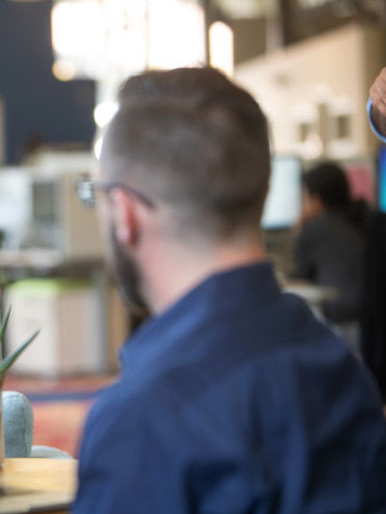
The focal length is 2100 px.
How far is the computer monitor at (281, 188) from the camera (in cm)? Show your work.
Edge pixels: (291, 155), (279, 228)
Actual size ≈ 33.3 cm
Size in the image = √((291 − 279)² + (228 − 155)²) = 74 px
Depth = focal length × actual size ÷ size in the image = 2100 × 33.3 ÷ 74 = 945.0 cm
